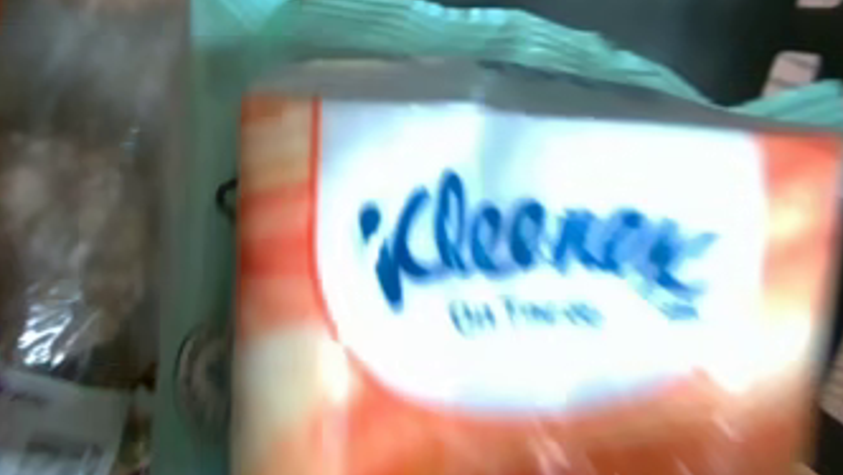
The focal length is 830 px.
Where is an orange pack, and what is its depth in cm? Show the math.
Location: (542, 245)
Edges: (238, 340), (819, 354)
Size in the image = sqrt((819 - 238)**2 + (354 - 340)**2) = 581 px
Physical size ~ 4.9 cm
Distance from the camera = focal length * physical size / size in the image = 830 * 4.9 / 581 = 7.0 cm
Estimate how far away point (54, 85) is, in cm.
15.8
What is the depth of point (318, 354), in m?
0.065
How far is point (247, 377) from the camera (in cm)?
6.8
